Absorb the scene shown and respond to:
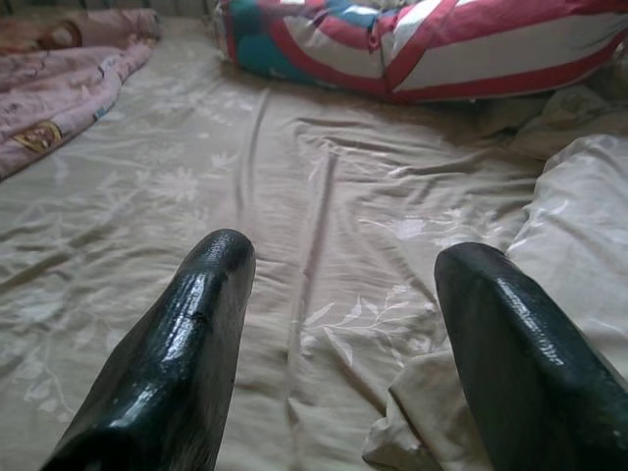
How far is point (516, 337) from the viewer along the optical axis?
0.07 metres

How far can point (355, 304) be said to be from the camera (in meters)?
0.50

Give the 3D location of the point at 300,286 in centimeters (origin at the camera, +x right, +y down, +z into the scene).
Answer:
(-2.1, 6.5, 51.5)

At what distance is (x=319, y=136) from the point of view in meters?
0.81

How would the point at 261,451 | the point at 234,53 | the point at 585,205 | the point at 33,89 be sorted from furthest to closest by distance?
the point at 234,53, the point at 33,89, the point at 585,205, the point at 261,451

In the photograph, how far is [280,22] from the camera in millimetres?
928

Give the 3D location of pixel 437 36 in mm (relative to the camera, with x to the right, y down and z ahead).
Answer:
(239, -396, 782)

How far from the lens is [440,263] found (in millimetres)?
106

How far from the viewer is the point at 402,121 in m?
0.87

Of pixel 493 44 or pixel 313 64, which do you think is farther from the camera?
pixel 313 64

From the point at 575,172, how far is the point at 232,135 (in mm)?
612

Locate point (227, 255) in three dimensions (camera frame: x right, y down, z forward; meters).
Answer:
(-0.019, 0.004, 0.085)

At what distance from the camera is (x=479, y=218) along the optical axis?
2.117 ft

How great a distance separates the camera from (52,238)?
1.829 ft

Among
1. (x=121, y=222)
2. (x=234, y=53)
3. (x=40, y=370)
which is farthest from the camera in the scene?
(x=234, y=53)

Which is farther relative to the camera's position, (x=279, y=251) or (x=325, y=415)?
(x=279, y=251)

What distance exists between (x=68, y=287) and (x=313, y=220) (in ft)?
1.13

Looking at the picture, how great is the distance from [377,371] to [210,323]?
0.39 meters

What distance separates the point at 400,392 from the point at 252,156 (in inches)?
20.38

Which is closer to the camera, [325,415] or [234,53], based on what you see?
[325,415]

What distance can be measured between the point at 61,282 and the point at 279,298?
0.28 m

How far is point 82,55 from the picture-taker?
986 mm

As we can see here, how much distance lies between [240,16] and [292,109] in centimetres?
28.5
